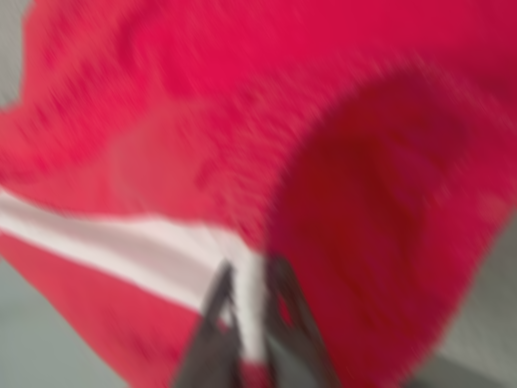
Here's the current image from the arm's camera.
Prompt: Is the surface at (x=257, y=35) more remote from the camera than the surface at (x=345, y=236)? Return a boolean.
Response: true

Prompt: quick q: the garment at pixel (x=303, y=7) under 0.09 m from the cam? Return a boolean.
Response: false

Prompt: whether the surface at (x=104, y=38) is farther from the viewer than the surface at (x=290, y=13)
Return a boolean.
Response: true

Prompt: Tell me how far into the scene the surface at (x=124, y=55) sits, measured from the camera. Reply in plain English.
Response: The distance between the camera and the surface at (x=124, y=55) comes out to 0.194 m.

